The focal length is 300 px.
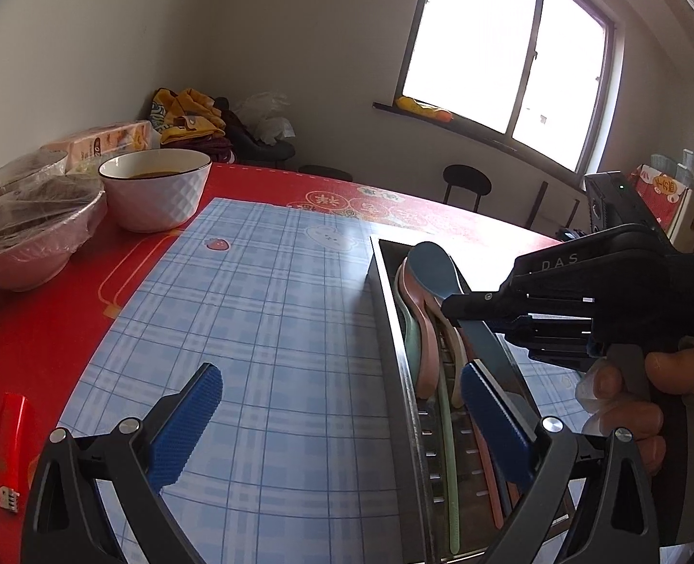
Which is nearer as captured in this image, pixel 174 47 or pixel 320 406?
pixel 320 406

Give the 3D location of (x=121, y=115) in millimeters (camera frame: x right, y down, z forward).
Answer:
(-605, -449, 529)

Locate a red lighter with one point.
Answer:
(9, 440)

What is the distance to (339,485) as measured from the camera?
0.430 ft

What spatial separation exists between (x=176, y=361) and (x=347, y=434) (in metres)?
0.119

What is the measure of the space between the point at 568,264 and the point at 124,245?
372mm

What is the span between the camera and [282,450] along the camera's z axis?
0.142 m

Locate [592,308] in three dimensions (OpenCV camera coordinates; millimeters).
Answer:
(128, 14, 115)

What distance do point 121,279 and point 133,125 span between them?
48.1 centimetres

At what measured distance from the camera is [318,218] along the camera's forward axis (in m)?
0.402

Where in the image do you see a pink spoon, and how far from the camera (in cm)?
(426, 339), 21.1 cm

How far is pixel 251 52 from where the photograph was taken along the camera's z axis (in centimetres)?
91.8

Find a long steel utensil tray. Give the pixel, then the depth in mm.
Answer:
(392, 344), 183 mm

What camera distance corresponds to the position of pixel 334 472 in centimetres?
13.7

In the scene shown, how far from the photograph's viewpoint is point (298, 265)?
297 mm

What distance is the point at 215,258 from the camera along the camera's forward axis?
273 mm

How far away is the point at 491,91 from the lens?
3.883 ft

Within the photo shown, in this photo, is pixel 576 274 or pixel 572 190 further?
pixel 572 190

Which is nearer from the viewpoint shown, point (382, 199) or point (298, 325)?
point (298, 325)

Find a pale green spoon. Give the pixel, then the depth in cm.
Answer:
(448, 440), 16.5 cm

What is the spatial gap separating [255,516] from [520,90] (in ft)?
6.078

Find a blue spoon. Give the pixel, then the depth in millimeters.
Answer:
(438, 269), 267 millimeters

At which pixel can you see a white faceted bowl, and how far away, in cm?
(156, 190), 24.4 cm
